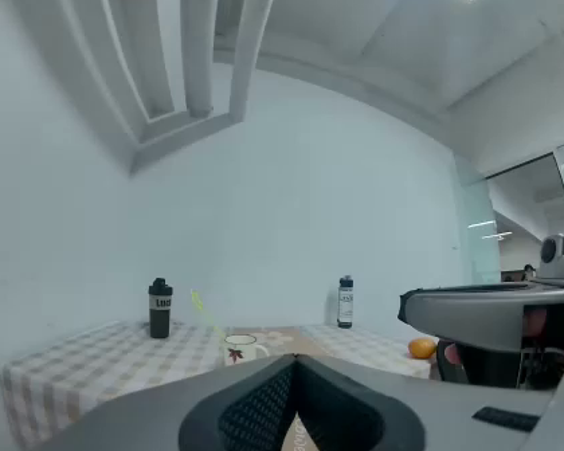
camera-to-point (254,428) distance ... 5.4 cm.
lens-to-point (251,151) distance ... 111.2 cm.
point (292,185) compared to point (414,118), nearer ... Point (292,185).
